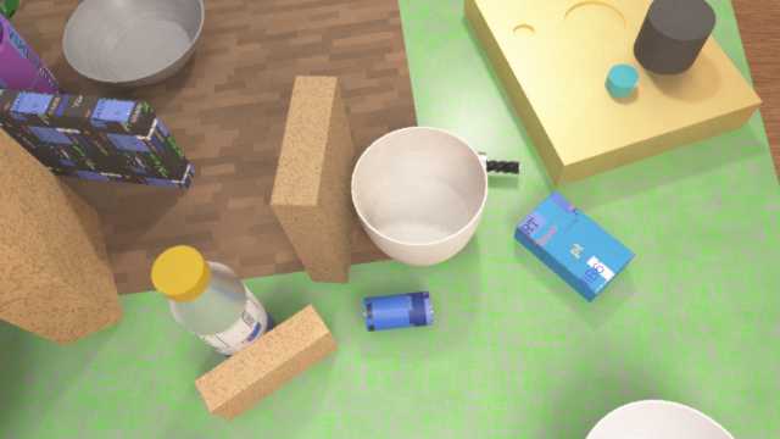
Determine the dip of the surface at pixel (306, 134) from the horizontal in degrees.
0

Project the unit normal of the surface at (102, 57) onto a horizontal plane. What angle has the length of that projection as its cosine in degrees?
44

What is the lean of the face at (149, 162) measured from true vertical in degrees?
0

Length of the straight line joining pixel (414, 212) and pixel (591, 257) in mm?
146

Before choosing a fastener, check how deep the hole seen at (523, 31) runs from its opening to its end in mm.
3

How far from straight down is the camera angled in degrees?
27

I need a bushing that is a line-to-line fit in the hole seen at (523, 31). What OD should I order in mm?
19

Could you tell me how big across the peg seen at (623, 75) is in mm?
24

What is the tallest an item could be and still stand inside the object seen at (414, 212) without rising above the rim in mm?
63

